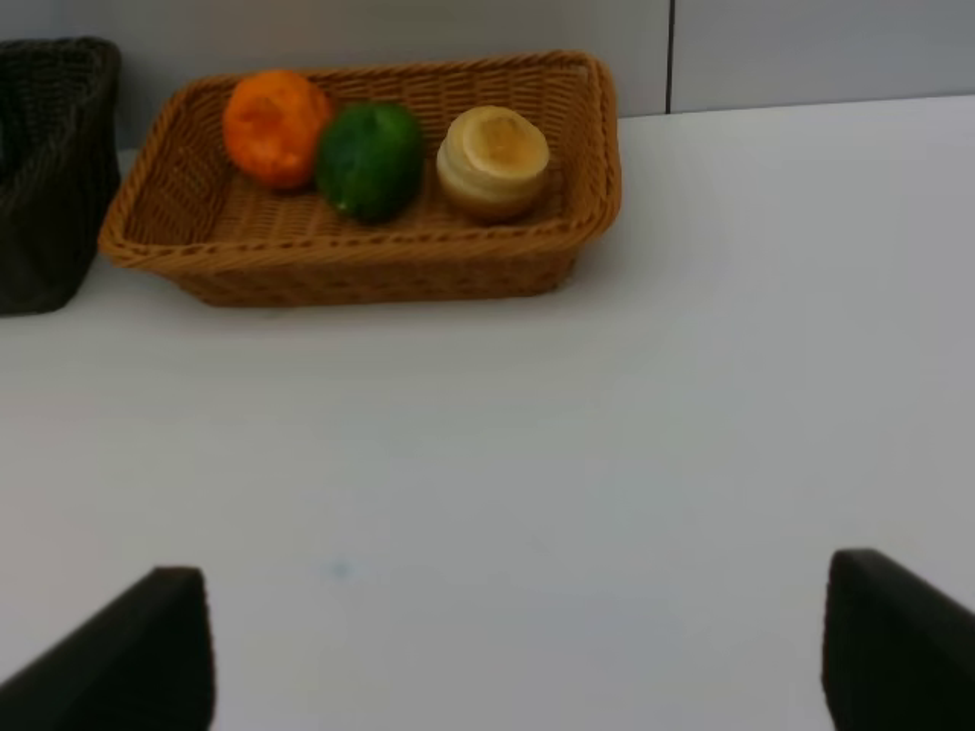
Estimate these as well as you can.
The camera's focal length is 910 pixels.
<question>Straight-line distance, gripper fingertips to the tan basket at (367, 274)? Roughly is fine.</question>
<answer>16 in.</answer>
